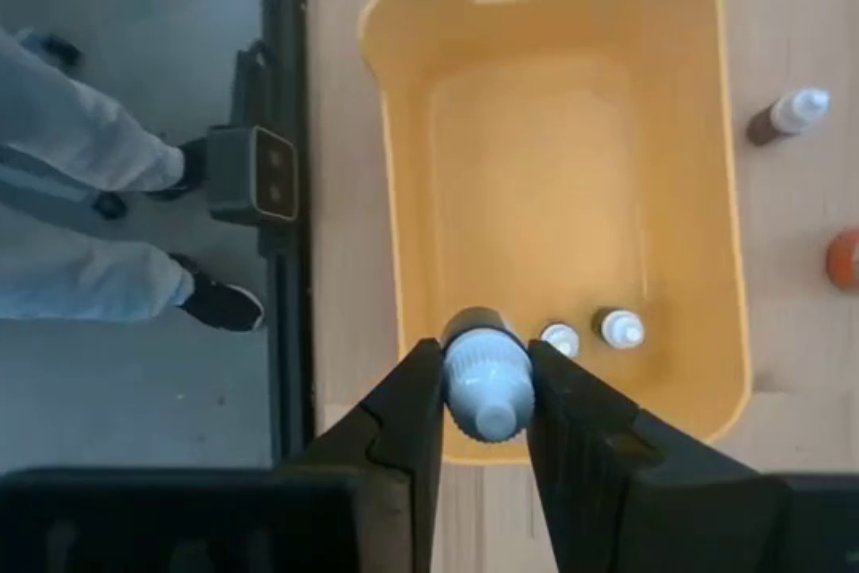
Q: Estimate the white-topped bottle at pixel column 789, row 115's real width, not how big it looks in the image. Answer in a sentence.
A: For the white-topped bottle at pixel column 789, row 115, the width is 1.8 cm.
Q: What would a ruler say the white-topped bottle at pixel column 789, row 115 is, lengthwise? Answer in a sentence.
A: The true length of the white-topped bottle at pixel column 789, row 115, not its pixel size, is 4.2 cm.
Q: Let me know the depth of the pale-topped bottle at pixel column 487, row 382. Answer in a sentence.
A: The camera is separated from the pale-topped bottle at pixel column 487, row 382 by 8.8 cm.
